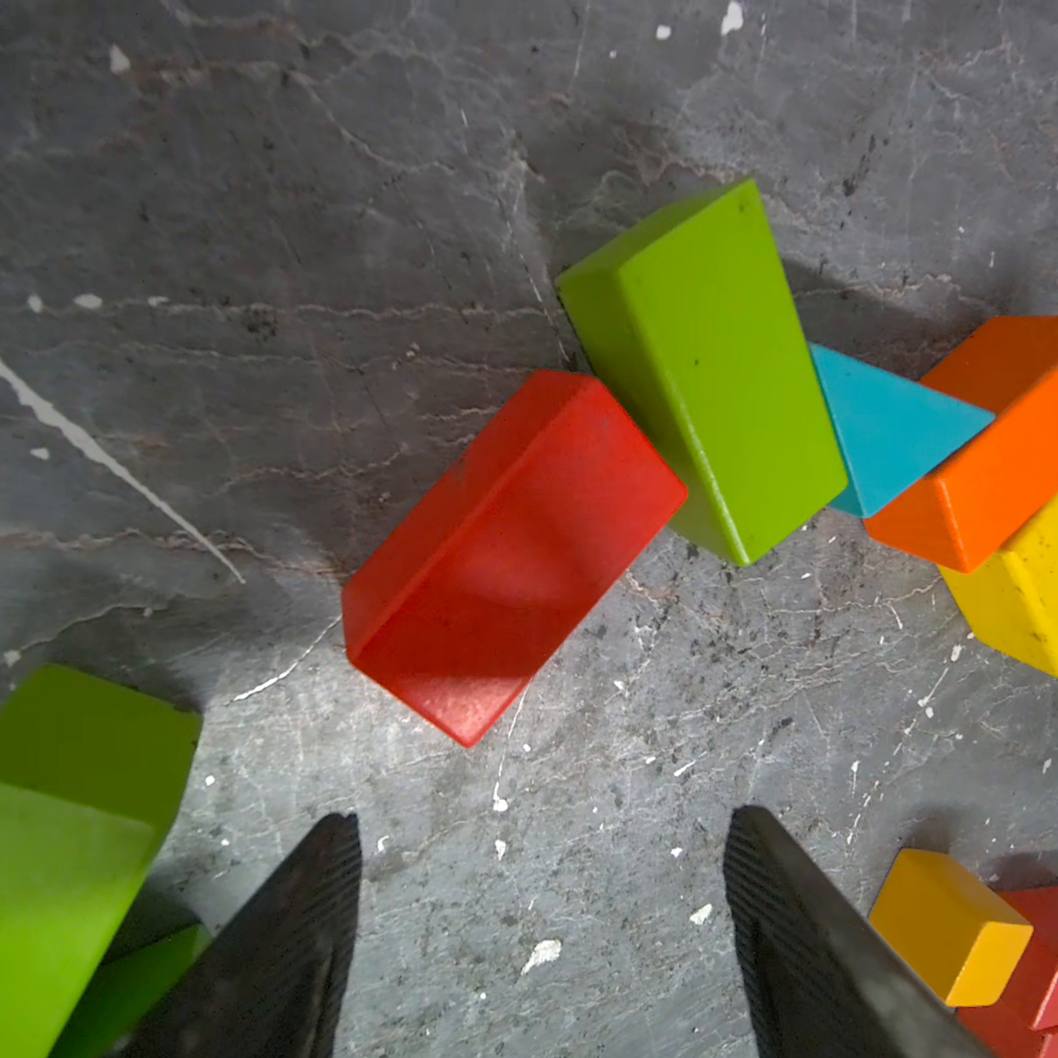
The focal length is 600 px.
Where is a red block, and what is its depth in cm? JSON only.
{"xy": [524, 533], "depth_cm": 9.9}
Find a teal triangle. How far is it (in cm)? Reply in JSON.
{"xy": [899, 422], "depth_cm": 12.2}
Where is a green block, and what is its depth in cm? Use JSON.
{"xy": [59, 798], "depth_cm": 8.6}
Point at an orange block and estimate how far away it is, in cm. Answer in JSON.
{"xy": [1037, 370], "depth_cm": 13.8}
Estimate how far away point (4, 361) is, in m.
0.10
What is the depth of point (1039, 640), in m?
0.17
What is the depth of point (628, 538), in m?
0.11
